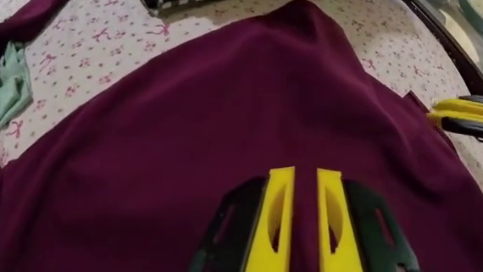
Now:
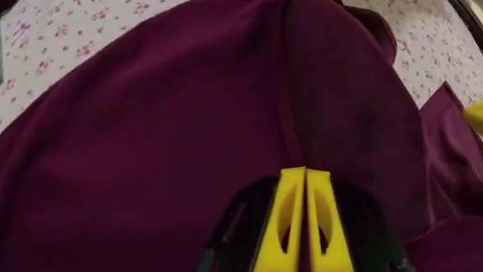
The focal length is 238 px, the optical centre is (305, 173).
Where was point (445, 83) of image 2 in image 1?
[410, 92]
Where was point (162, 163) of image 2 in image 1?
[170, 163]
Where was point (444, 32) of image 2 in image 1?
[412, 47]
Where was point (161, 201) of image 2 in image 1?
[169, 191]
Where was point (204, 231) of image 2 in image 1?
[202, 213]
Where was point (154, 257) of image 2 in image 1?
[162, 233]
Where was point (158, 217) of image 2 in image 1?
[166, 203]
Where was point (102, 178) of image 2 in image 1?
[124, 174]
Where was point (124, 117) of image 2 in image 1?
[141, 130]
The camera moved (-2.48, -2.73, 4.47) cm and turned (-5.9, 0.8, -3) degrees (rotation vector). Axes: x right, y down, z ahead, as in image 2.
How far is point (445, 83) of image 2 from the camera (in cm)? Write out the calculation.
In image 1: (410, 92)
Lens distortion: too large to triangulate
Depth ≈ 28.2 cm
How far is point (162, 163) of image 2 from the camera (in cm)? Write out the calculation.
In image 1: (170, 163)
Lens distortion: too large to triangulate
Depth ≈ 13.8 cm
